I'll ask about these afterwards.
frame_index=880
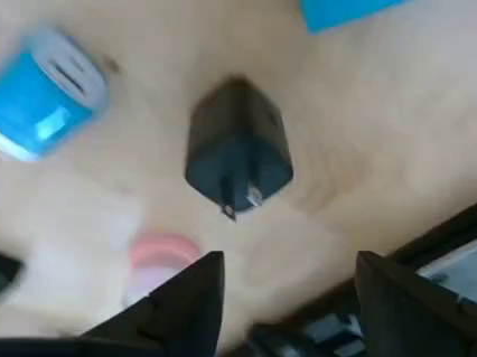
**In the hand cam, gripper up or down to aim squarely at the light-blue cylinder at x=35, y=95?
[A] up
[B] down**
A

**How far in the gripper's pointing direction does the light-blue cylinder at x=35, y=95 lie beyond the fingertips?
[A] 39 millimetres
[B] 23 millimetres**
B

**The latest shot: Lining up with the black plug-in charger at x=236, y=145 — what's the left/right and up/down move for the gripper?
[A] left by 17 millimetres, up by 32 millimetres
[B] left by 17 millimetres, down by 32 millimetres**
A

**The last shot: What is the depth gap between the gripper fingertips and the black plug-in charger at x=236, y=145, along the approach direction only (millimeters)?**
22 millimetres

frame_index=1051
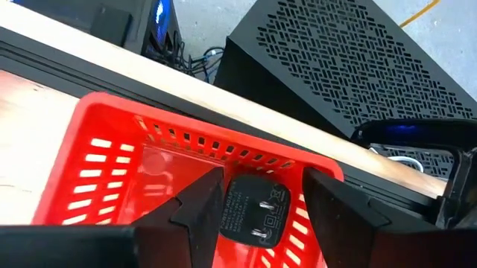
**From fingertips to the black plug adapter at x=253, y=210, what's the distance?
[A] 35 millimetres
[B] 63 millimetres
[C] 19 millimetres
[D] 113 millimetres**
C

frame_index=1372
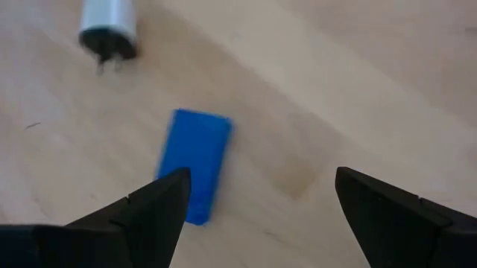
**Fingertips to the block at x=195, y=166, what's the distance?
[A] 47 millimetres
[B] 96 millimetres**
A

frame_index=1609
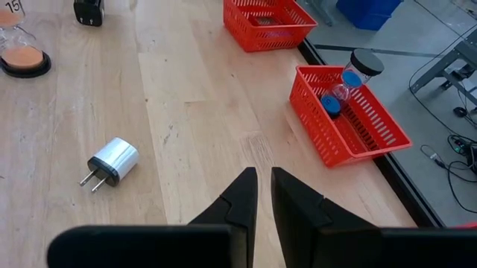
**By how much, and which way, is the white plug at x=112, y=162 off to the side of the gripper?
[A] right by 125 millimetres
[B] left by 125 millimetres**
B

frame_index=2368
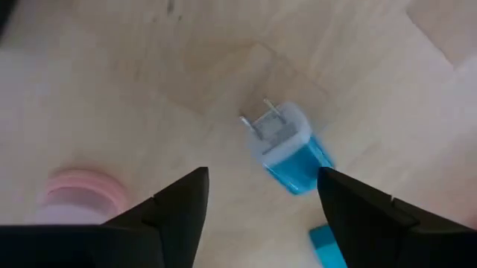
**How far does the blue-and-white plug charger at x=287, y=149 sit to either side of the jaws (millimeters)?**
right by 9 millimetres

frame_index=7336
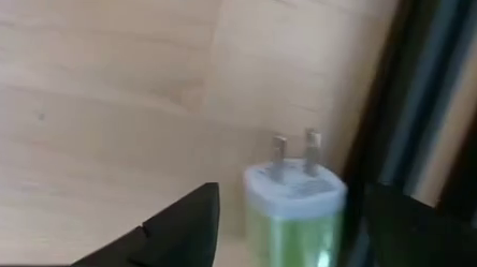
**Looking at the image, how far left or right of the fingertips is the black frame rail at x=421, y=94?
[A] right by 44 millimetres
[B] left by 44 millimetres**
A

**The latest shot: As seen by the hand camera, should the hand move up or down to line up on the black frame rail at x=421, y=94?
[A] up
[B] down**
A

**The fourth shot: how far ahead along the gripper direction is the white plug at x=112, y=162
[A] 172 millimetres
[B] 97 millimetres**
B

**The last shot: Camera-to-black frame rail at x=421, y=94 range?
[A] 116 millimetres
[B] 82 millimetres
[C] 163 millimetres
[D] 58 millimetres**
A

